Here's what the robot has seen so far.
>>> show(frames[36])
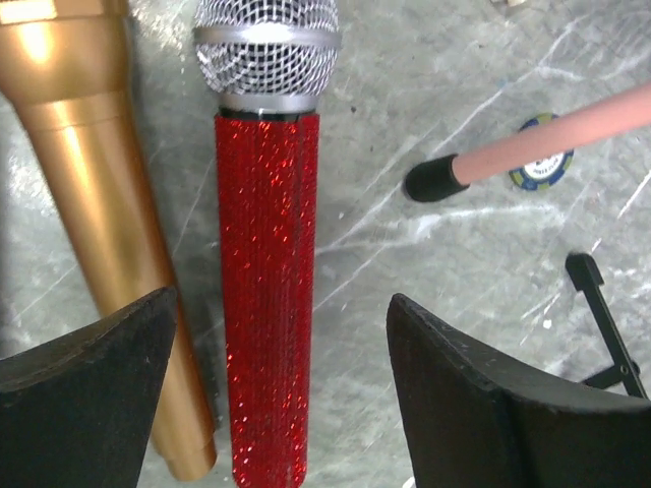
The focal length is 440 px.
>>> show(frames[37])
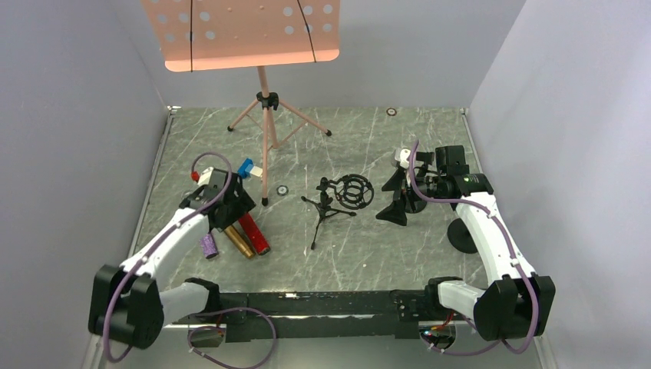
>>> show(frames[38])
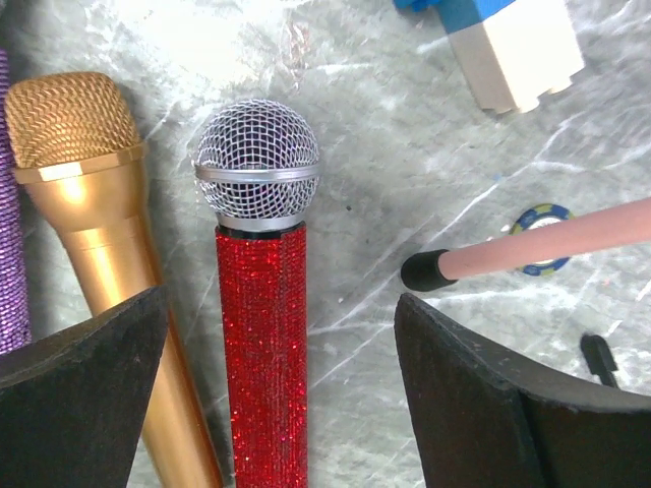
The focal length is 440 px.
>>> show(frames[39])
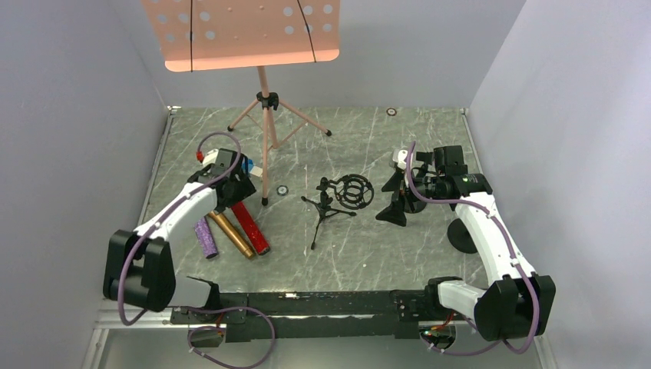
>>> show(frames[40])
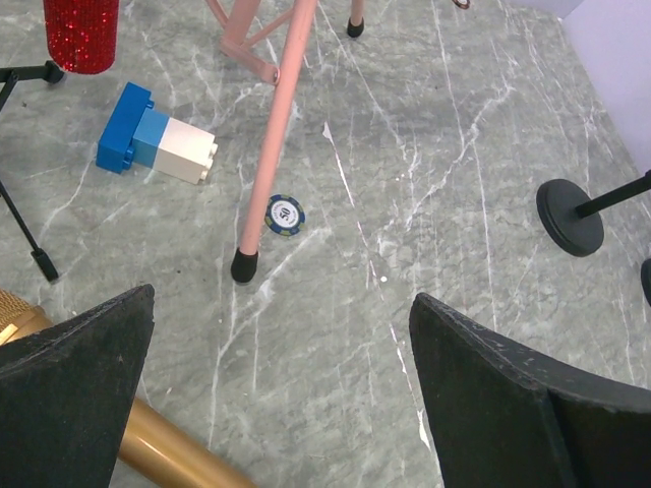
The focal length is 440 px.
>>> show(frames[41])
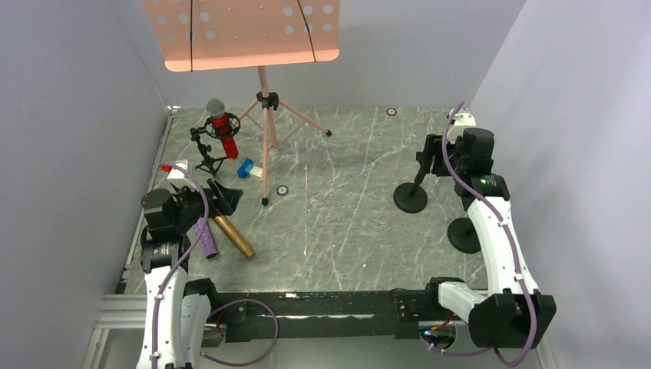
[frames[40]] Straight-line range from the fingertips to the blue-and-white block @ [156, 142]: 9.2 inches.
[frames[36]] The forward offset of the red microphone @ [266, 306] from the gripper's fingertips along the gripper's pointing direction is 0.4 inches.
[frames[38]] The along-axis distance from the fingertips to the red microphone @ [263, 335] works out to 0.3 inches.
